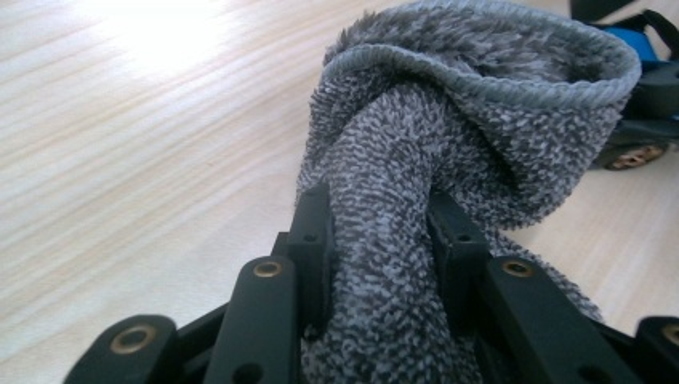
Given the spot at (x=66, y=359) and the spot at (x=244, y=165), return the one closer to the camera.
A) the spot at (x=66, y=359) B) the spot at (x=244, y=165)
A) the spot at (x=66, y=359)
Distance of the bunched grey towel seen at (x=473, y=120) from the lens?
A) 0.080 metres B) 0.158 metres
A) 0.080 metres
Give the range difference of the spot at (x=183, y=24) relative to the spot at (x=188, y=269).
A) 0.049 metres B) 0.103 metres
A) 0.049 metres
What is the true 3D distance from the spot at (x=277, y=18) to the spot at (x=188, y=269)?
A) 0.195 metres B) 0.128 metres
B) 0.128 metres
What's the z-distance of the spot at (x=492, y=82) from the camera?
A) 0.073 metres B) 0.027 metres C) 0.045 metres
A) 0.073 metres
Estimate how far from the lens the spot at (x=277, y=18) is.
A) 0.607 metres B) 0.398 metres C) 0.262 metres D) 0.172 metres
D) 0.172 metres
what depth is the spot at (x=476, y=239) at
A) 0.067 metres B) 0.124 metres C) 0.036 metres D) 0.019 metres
A) 0.067 metres
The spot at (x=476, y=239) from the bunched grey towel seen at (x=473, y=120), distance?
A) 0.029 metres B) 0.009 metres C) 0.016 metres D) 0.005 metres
A) 0.029 metres
